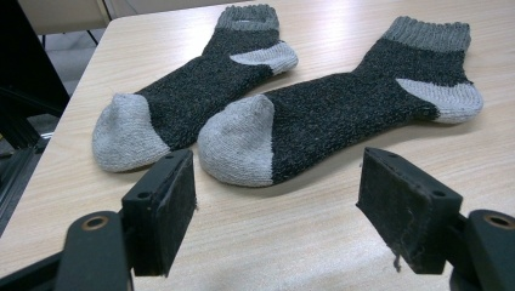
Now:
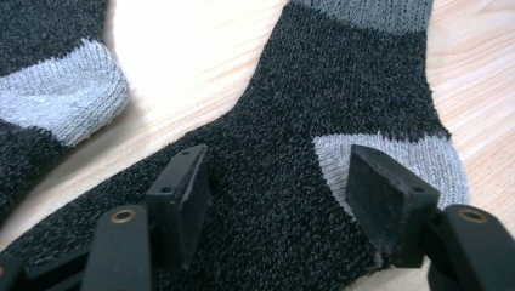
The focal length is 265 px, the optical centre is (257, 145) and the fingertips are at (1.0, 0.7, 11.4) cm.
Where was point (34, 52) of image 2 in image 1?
[252, 47]
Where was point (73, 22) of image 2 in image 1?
[269, 39]
